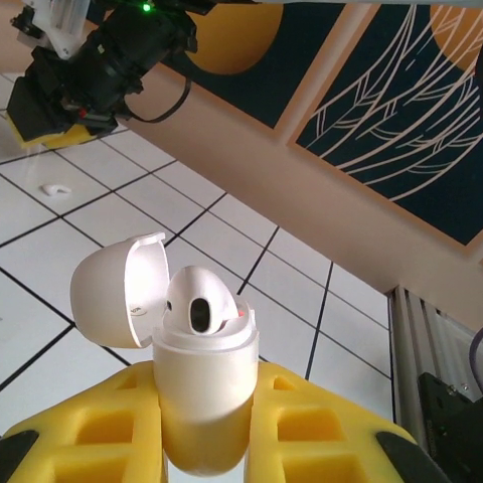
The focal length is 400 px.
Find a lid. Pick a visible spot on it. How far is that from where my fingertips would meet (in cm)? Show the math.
Where the fingertips would meet: at (200, 388), depth ≈ 9.4 cm
Lid: at (121, 282), depth ≈ 7.8 cm
Ahead = object depth - fingertip depth = 7.8 - 9.4 = -1.6 cm
Right of the fingertips ≈ -1.6 cm
Down from the fingertips ≈ -2.7 cm
Distance = sqrt(ahead^2 + right^2 + down^2) = sqrt((-1.6)^2 + (-1.6)^2 + (-2.7)^2) = 3.5 cm
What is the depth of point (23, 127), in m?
0.381
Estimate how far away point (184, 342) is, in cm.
7.0
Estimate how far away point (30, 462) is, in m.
0.056
